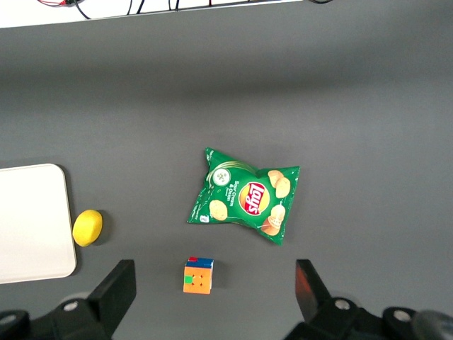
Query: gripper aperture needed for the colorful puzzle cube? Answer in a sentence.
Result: The colorful puzzle cube measures 54 mm across.
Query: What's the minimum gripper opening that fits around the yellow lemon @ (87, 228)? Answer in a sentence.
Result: The width of the yellow lemon @ (87, 228) is 53 mm.
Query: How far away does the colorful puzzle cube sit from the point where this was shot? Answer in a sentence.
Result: Relative to the camera, the colorful puzzle cube sits at a depth of 565 mm.
